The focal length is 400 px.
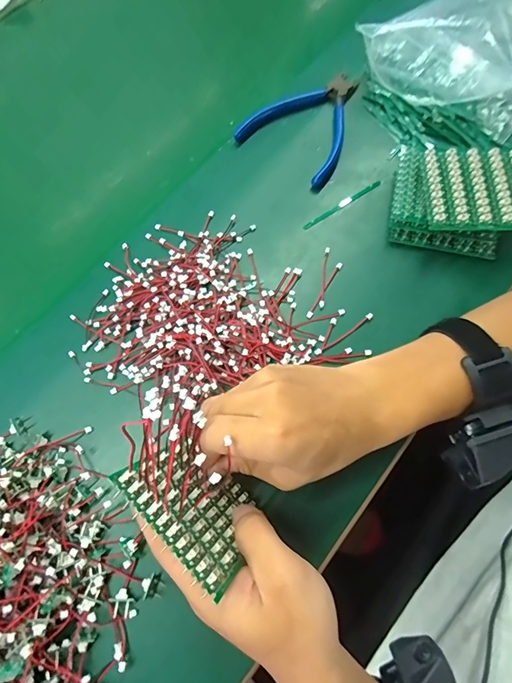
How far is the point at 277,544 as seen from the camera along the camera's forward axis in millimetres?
221

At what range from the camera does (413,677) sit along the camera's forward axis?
232 millimetres

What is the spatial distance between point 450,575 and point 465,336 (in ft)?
0.893

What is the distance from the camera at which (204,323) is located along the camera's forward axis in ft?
1.069

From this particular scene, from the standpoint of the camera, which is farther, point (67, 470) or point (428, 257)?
point (428, 257)

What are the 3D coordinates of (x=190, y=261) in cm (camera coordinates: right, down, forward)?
(-5.8, -7.0, 35.2)

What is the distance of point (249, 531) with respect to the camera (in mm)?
223

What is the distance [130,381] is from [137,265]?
0.105 meters

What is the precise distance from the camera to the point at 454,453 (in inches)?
10.55

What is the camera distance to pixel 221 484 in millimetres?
269

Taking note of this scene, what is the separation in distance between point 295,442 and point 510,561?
0.291 m

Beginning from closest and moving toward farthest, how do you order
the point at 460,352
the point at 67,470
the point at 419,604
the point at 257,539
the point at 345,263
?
the point at 257,539 → the point at 460,352 → the point at 67,470 → the point at 345,263 → the point at 419,604

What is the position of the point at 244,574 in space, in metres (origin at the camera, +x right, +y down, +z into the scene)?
(-0.006, 0.128, 0.220)

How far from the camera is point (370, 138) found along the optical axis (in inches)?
15.85

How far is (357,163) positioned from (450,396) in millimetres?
251

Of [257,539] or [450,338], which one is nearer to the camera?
[257,539]

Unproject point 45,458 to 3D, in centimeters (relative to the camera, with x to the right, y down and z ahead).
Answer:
(-15.7, 8.7, 29.9)

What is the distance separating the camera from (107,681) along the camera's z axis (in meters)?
0.255

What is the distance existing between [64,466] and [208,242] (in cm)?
21.6

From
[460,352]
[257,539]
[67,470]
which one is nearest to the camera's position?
[257,539]

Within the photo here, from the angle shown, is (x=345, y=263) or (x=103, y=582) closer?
(x=103, y=582)

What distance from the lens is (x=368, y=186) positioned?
0.377 m

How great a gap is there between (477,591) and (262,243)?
1.233 feet
